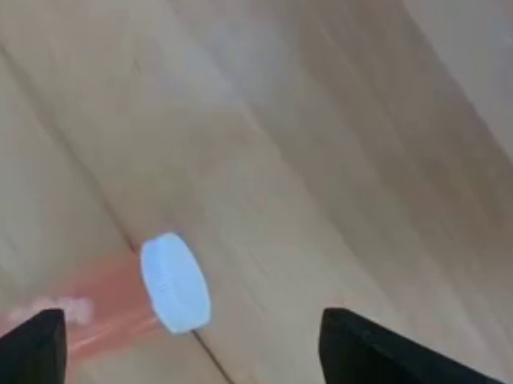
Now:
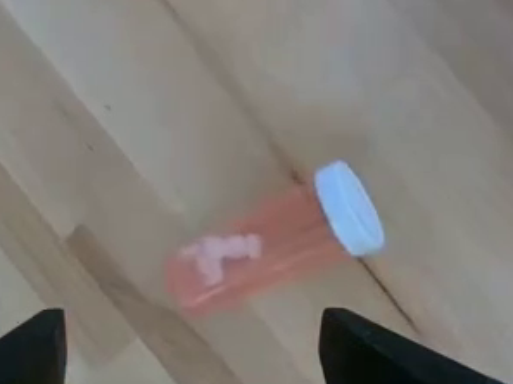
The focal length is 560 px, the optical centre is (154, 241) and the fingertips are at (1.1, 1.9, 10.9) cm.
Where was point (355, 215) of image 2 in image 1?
[180, 292]
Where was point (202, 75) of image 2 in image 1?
[37, 129]
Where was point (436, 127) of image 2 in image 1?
[262, 203]
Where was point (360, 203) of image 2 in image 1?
[186, 276]
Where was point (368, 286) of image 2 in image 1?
[200, 356]
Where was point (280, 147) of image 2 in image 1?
[115, 210]
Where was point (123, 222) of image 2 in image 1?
out of view
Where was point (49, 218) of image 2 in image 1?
out of view
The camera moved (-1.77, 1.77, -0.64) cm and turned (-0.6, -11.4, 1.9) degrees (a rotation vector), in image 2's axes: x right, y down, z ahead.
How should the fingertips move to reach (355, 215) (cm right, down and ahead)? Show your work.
Match in image 1: (180, 292)
Lens distortion: small
Corrected for the turn = (180, 292) rotated by (0.6, 11.4, -1.9) degrees = (296, 285)
Disparity in y = 285 − 215 = 70 px
Pixels from centre = 285 − 241 = 44 px
Depth = (focal length × move down − pixels from centre × move ahead) ÷ disparity = (560 × 1.77 − 44 × (-0.64)) ÷ 70 = (991.2 − (-28.16)) ÷ 70 = 1019.36 ÷ 70 = 14.6 cm
Right of the camera = (x − centre x) × depth ÷ focal length = (355 − 154) × 14.6 ÷ 560 = 5.2 cm
Down from the camera = (y − centre y) × depth ÷ focal length = (215 − 241) × 14.6 ÷ 560 = -0.7 cm
From the fingertips = (right, down, depth) − fingertips = (5.2, -0.7, 14.6) − (1.1, 1.9, 10.9) = (4.1, -2.6, 3.7) cm
If I closed now, would that point be between the fingertips? no
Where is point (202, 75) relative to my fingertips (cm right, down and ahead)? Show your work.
Match in image 1: (37, 129)
Lens distortion: small
Corrected for the turn = (37, 129) rotated by (0.6, 11.4, -1.9) degrees = (146, 127)
Disparity in x = 146 − 202 = -56 px
Pixels from centre = 146 − 154 = -8 px
Depth = (focal length × move right − pixels from centre × move ahead) ÷ disparity = (560 × (-1.77) − (-8) × (-0.64)) ÷ (-56) = (-991.2 − 5.12) ÷ (-56) = -996.32 ÷ (-56) = 17.8 cm
Right of the camera = (x − centre x) × depth ÷ focal length = (202 − 154) × 17.8 ÷ 560 = 1.5 cm
Down from the camera = (y − centre y) × depth ÷ focal length = (75 − 241) × 17.8 ÷ 560 = -5.3 cm
From the fingertips = (right, down, depth) − fingertips = (1.5, -5.3, 17.8) − (1.1, 1.9, 10.9) = (0.4, -7.2, 6.9) cm
If I closed now, would that point be between the fingertips? no
